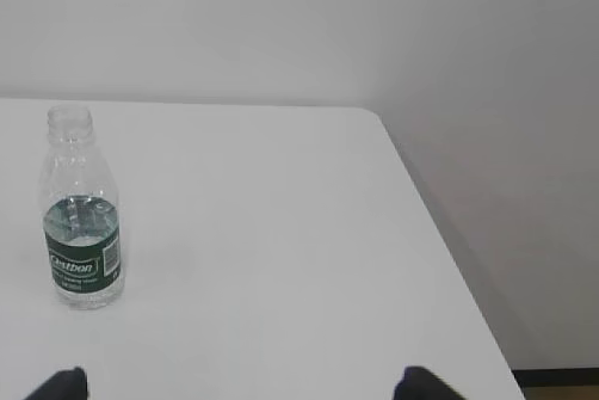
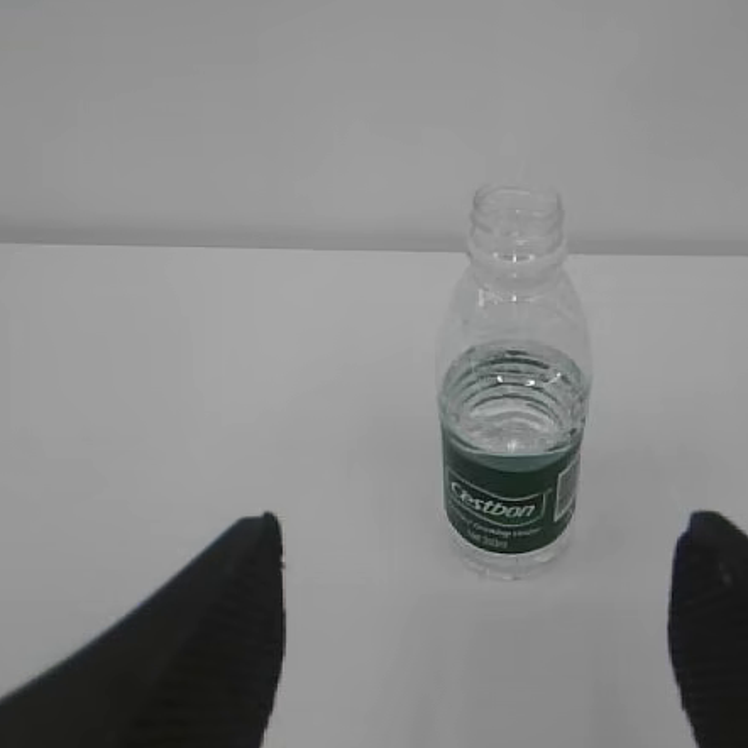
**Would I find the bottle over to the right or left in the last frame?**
Right

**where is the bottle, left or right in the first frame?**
Left

